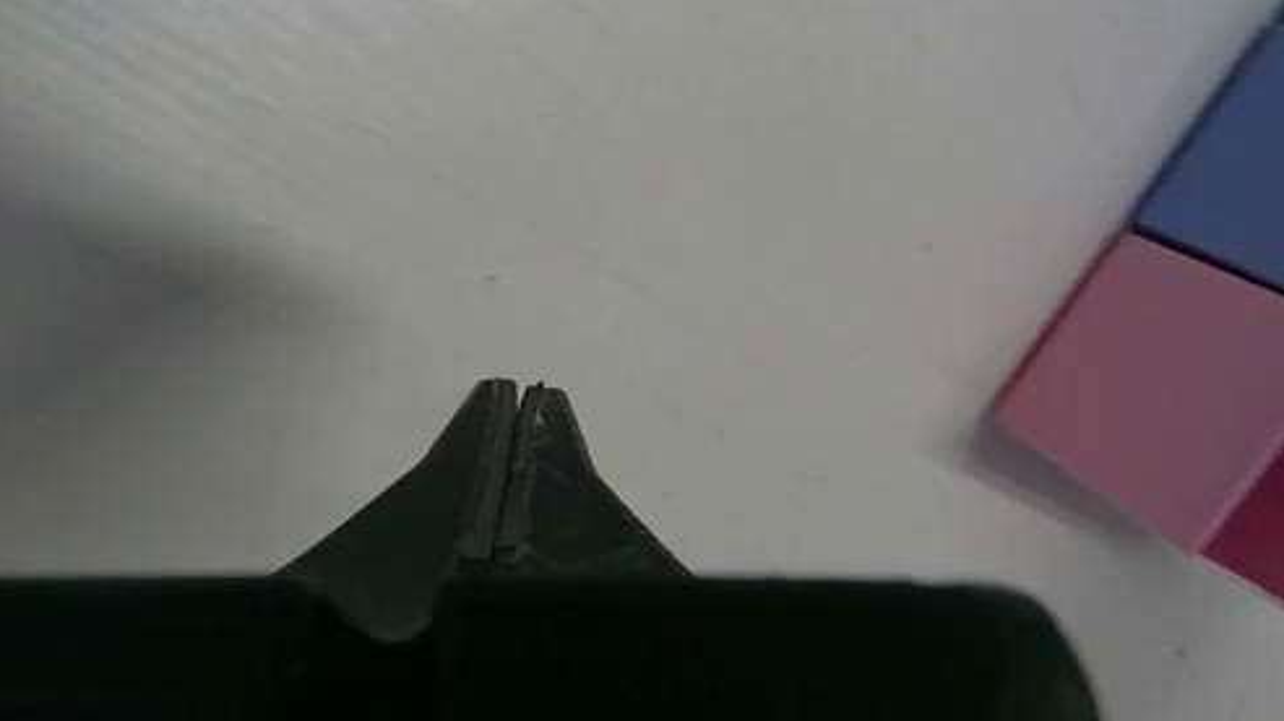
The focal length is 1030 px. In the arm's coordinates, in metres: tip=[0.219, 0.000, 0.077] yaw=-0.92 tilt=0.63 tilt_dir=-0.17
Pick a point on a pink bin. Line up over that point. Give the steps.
Pink bin: pixel (1212, 402)
Spot straight below the gripper: (373, 240)
Gap right in the picture ≈ 0.213 m
Gap up in the picture ≈ -0.070 m
Picture right, in the arm's axes = (cos(yaw), sin(yaw)) = (cos(-0.92), sin(-0.92)) = (0.606, -0.796)
Picture up, in the arm's axes = (-sin(yaw), cos(yaw)) = (0.796, 0.606)
Move = gap right × picture right + gap up × picture up = 0.213 × (0.606, -0.796) + (-0.070) × (0.796, 0.606) = (0.073, -0.212) m
Goal = tip + move = (0.219, 0.000) + (0.073, -0.212) = (0.292, -0.212) m
Length of the move = √(0.073² + (-0.212)²) = 0.224 m
Already lined up (within 0.02 m)? 0.224 ≥ 0.02, so no
